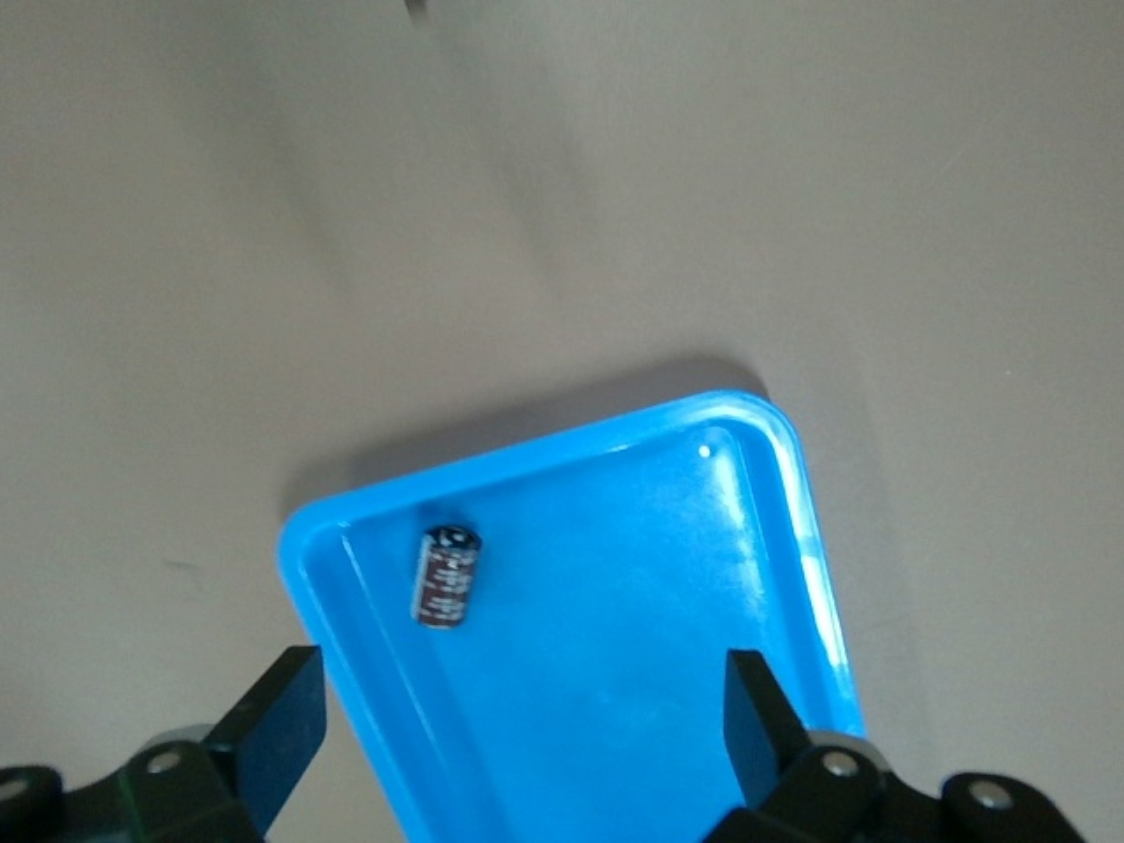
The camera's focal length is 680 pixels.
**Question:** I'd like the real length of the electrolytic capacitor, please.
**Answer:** about 5.1 centimeters

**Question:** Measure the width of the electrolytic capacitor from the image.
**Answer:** about 2.7 centimeters

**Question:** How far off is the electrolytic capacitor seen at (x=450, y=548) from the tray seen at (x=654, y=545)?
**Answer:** about 10.5 centimeters

